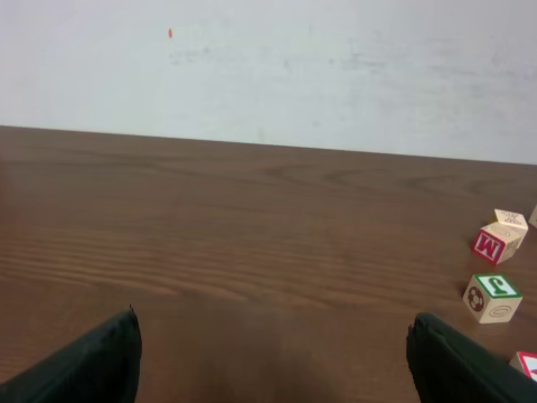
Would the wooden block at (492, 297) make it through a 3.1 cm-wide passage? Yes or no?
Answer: No
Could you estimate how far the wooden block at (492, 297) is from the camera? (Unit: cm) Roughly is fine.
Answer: 29 cm from the camera.
